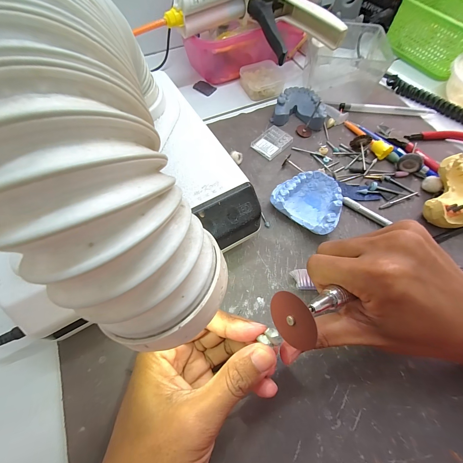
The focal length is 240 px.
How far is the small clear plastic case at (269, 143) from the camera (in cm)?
29.9
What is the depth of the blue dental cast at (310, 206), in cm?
24.6
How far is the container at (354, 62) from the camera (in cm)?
33.4
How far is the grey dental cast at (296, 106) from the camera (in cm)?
31.4
